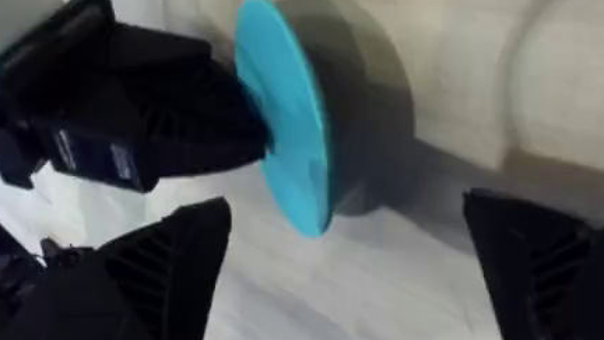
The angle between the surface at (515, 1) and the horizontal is 0 degrees.
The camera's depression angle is 40 degrees.
